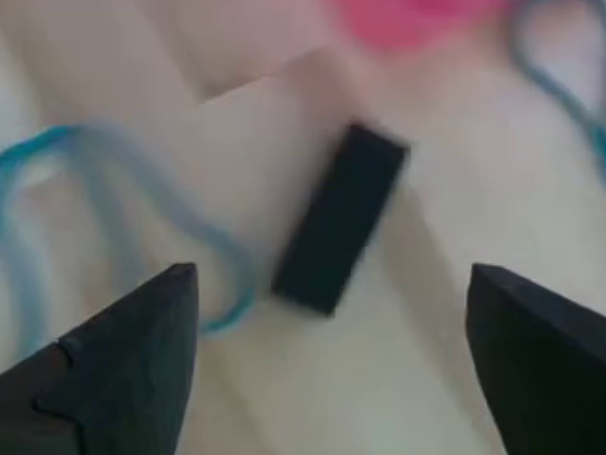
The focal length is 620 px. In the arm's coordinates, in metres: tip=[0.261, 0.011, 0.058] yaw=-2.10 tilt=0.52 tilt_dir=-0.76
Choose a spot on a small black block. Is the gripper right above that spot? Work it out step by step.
Small black block: pixel (338, 217)
Going straight down, the gripper lands at: (297, 292)
Error right in the image ≈ 0.011 m
Error up in the image ≈ 0.021 m
Image right, in the arm's axes = (cos(yaw), sin(yaw)) = (cos(-2.10), sin(-2.10)) = (-0.505, -0.863)
Image up, in the arm's axes = (-sin(yaw), cos(yaw)) = (0.863, -0.505)
Move = error right · image right + error up · image up = 0.011 · (-0.505, -0.863) + 0.021 · (0.863, -0.505) = (0.013, -0.020) m
Goal = tip + move = (0.261, 0.011) + (0.013, -0.020) = (0.274, -0.009) m
Length of the move = √(0.013² + (-0.020)²) = 0.024 m
Lined up (within 0.02 m)? 0.024 ≥ 0.02, so no
